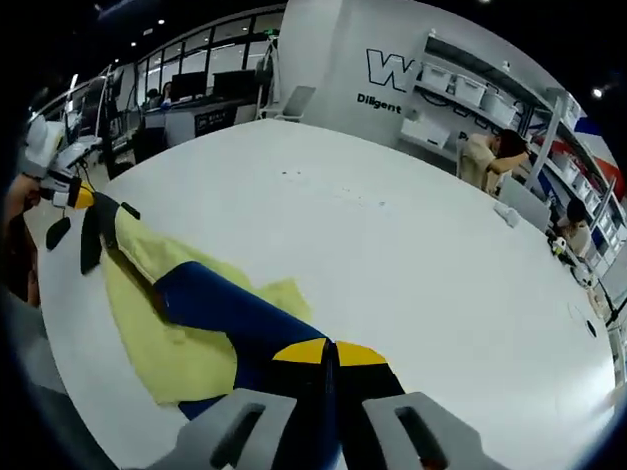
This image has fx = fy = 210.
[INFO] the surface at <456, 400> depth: 13.7 centimeters
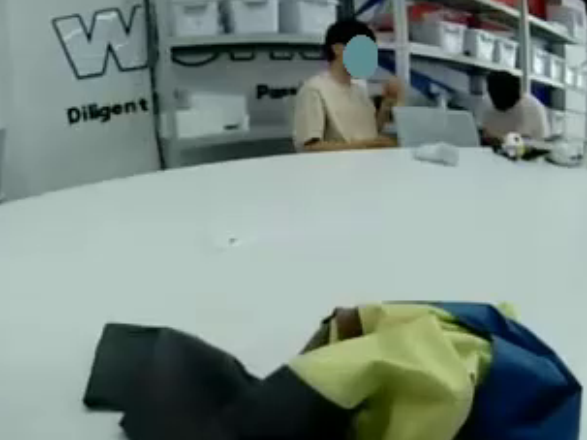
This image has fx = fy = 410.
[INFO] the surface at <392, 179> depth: 91.1 centimeters
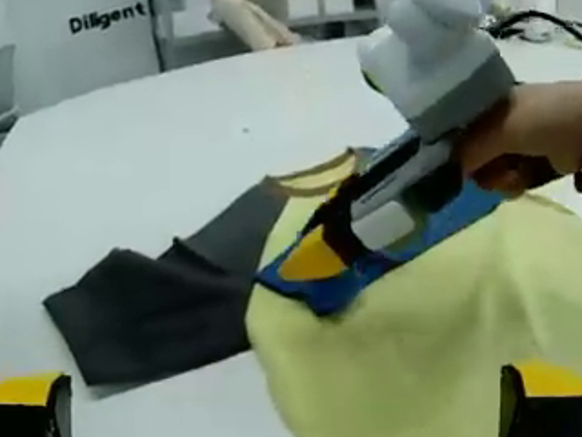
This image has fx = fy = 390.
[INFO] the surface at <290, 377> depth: 23.8 centimeters
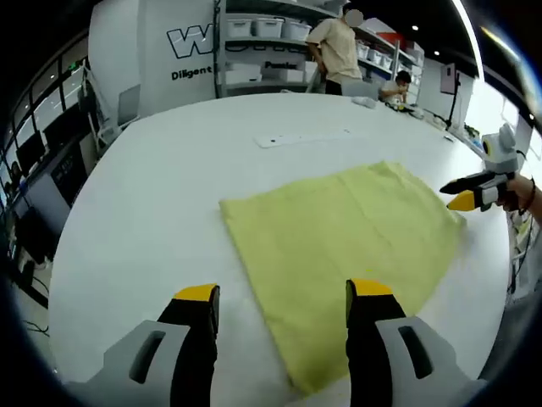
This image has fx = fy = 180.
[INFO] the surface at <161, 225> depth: 18.8 centimeters
